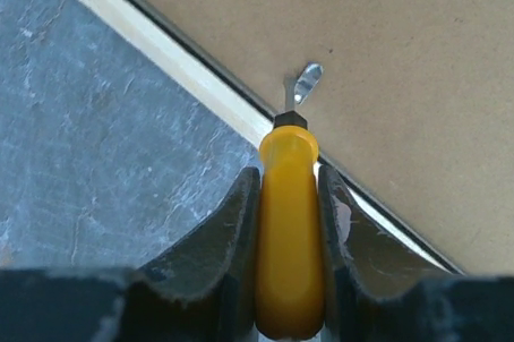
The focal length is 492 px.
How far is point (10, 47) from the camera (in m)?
0.249
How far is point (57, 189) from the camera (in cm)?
27.5
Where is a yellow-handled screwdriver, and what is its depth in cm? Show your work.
Pixel: (289, 235)
Edge pixels: (260, 202), (318, 202)
Size in the image = 318 − 260 = 58 px
Actual size ≈ 1.4 cm
Distance from the camera = focal length × actual size ÷ size in the image = 492 × 1.4 ÷ 58 = 11.9 cm
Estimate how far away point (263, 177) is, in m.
0.135
